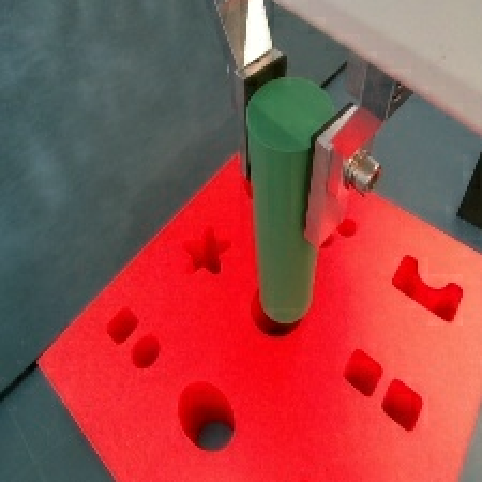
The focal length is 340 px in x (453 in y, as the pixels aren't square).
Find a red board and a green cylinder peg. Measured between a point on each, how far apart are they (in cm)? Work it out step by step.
Red board: at (360, 416), depth ≈ 18.7 cm
Green cylinder peg: at (283, 116), depth ≈ 12.3 cm
Difference in the image plane ≈ 11.5 cm
Depth difference = 18.7 − 12.3 = 6.4 cm
Distance = √(difference in the image plane² + depth difference²) = √(11.5² + 6.4²) = 13.2 cm
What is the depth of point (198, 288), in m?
0.237
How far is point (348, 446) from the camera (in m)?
0.180
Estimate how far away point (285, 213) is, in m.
0.134
